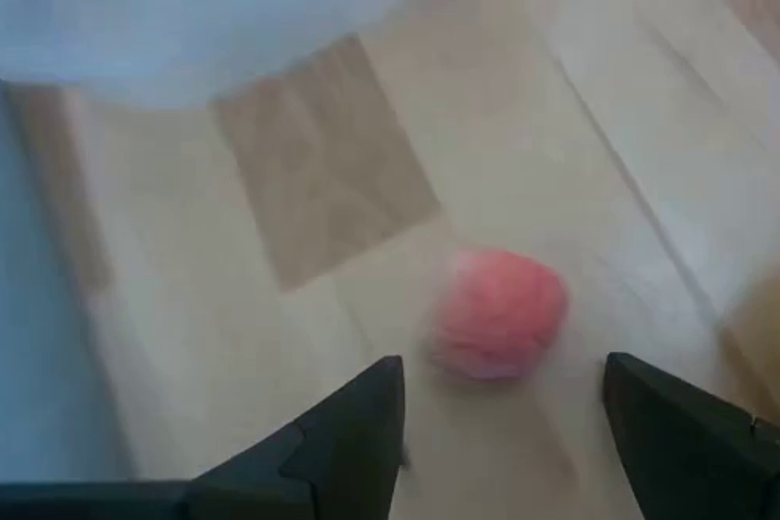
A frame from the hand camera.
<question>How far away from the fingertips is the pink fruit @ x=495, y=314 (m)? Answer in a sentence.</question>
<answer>Distance is 0.018 metres.</answer>
